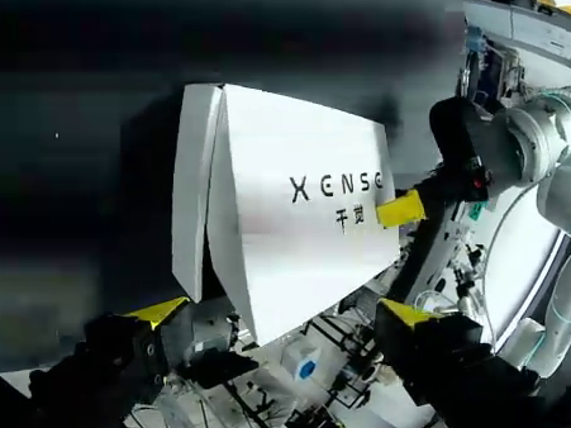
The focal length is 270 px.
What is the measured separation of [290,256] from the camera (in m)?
0.151

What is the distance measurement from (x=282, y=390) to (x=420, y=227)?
6.900 ft

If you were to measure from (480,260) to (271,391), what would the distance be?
2242mm

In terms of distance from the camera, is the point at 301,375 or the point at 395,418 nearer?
the point at 301,375

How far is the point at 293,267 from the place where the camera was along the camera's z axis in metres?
0.152

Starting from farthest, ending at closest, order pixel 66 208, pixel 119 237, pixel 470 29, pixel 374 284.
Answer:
1. pixel 470 29
2. pixel 374 284
3. pixel 119 237
4. pixel 66 208

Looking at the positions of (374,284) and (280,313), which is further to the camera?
(374,284)

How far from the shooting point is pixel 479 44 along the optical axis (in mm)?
2228

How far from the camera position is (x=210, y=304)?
24.4 centimetres

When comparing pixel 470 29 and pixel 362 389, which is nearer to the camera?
pixel 470 29

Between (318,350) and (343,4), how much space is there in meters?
2.688

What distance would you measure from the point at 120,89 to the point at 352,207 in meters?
0.176

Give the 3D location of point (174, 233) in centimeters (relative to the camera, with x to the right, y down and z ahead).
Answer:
(-7.6, 1.4, 17.2)

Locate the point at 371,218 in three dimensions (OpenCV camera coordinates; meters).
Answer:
(0.073, 0.004, 0.220)

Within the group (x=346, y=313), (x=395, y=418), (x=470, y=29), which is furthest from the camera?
(x=395, y=418)

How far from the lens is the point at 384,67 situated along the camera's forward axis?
281 millimetres

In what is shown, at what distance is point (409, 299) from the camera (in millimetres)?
1378

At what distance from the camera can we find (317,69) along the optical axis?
0.211m

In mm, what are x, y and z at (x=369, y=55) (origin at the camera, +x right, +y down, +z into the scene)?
(94, -177, 251)

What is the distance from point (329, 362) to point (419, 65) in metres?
4.571

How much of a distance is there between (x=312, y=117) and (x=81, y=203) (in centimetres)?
15.6

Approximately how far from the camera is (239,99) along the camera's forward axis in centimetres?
12.7

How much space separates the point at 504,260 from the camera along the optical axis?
11.219 ft
